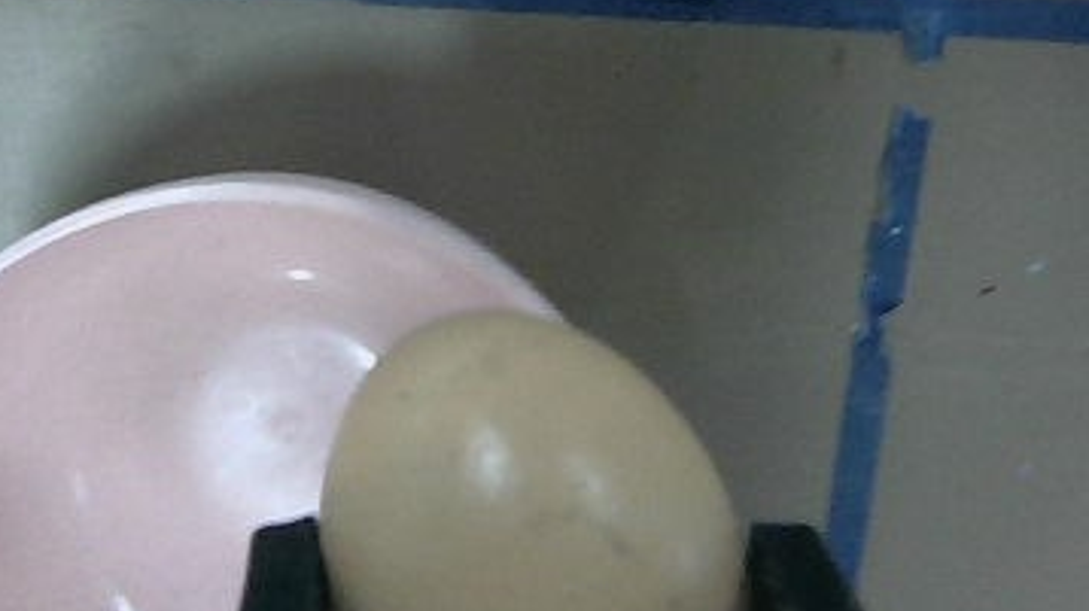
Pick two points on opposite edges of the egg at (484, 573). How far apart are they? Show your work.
Actual size ≈ 4.1 cm
Opposite edges: (330, 573), (740, 573)
Size in pixels = 740 − 330 = 410 px
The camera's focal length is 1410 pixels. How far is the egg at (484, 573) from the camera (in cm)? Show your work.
Depth = focal length × actual size / size in pixels = 1410 × 4.1 / 410 = 14.1 cm
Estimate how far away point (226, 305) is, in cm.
30.7
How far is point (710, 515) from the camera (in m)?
0.140
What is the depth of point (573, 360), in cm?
14.5
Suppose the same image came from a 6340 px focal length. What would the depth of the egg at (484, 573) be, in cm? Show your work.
Depth = focal length × actual size / size in pixels = 6340 × 4.1 / 410 = 63.4 cm
